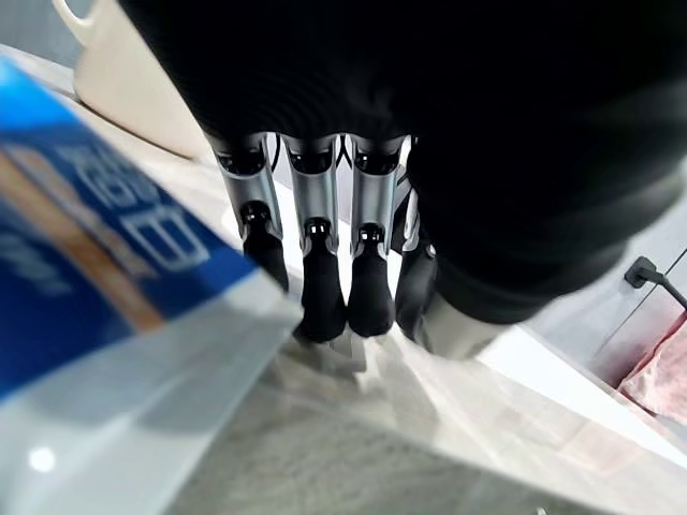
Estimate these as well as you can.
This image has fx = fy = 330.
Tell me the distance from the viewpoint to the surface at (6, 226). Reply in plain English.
The surface at (6, 226) has a depth from the camera of 9.0 centimeters.
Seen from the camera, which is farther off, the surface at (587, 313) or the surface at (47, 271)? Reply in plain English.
Between the surface at (587, 313) and the surface at (47, 271), the one lying at greater depth is the surface at (587, 313).
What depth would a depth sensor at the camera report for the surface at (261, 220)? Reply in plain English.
In this image, the depth of the surface at (261, 220) is roughly 12.7 centimeters.
